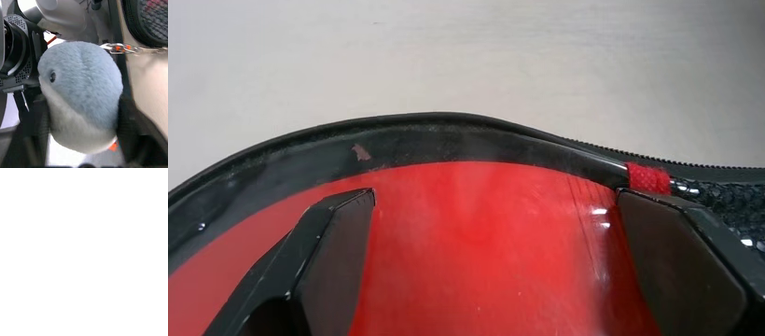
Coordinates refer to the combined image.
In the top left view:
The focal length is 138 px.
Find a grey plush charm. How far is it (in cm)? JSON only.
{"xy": [82, 91], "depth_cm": 7.1}
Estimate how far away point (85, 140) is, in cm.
8.0
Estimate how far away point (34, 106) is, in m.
0.081
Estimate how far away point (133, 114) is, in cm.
7.3
